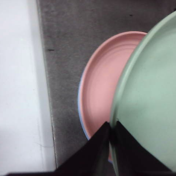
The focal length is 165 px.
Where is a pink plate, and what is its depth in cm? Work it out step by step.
Location: (101, 84)
Endpoints: (82, 127), (123, 32)
Span in pixels = sqrt((123 - 82)^2 + (127 - 32)^2) = 103 px
Real span ≈ 15.0 cm
Distance from the camera = focal length * real span / span in pixels = 165 * 15.0 / 103 = 24.0 cm
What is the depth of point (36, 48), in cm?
22.5
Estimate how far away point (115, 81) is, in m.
0.262
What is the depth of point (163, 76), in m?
0.159
